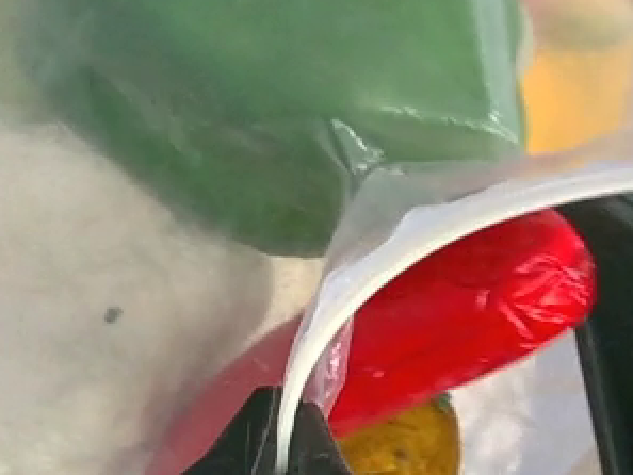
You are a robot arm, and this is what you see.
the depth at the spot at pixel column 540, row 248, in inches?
6.0 in
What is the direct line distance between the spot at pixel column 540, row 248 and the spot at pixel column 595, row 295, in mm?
30 mm
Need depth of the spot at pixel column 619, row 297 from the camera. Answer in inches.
6.8 in
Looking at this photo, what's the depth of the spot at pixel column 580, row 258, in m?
0.157 m
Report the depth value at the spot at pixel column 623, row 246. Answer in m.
0.169 m
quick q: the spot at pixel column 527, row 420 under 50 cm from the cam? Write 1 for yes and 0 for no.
0
